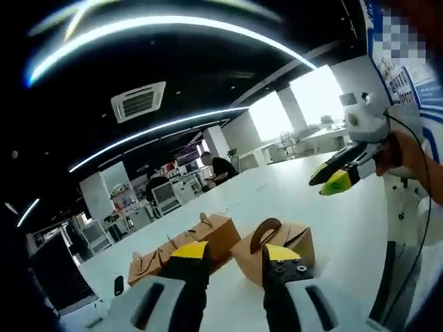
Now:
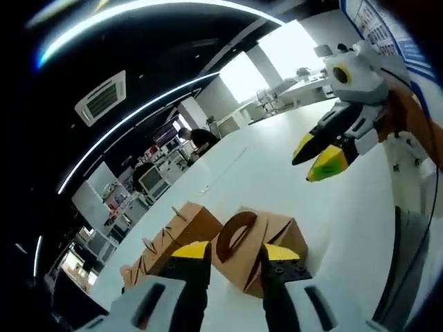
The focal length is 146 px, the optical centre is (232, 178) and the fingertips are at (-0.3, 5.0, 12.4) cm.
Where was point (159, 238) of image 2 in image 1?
[182, 238]
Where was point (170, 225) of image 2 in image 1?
[195, 229]
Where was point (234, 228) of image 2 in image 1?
[264, 230]
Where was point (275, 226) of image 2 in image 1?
[295, 232]
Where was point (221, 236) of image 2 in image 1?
[255, 232]
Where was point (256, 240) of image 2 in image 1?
[280, 241]
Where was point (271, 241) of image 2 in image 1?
[286, 244]
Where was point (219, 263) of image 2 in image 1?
[241, 258]
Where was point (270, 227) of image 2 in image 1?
[292, 232]
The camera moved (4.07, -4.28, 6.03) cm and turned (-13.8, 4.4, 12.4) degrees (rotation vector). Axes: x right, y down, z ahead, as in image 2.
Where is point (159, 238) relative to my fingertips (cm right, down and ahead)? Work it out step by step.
In image 1: (182, 238)
Lens distortion: too large to triangulate
Depth by eye ≈ 28.2 cm
Right of the camera ≈ -16.6 cm
Down from the camera ≈ 13.8 cm
Offset = (right, down, depth) − fingertips = (-16.6, 13.8, 28.2) − (-0.3, 5.0, 12.4) = (-16.3, 8.8, 15.8) cm
If I closed now, would that point be between the fingertips? no
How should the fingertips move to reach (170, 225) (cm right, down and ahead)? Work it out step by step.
In image 1: (195, 229)
Lens distortion: small
With the camera's turn undone = (195, 229) rotated by (13.8, -4.4, -12.4) degrees = (193, 200)
Disparity in y = 200 − 225 = -25 px
Pixels from centre = 200 − 178 = 22 px
Depth = (focal length × move down − pixels from centre × move ahead) / disparity = (146 × (-4.28) − 22 × 6.03) / (-25) = (-624.88 − 132.66) / (-25) = -757.54 / (-25) = 30.3 cm
Right of the camera ≈ -14.2 cm
Down from the camera ≈ 10.9 cm
Offset = (right, down, depth) − fingertips = (-14.2, 10.9, 30.3) − (-0.3, 5.0, 12.4) = (-13.9, 5.9, 17.9) cm
If I closed now, would that point be between the fingertips? no
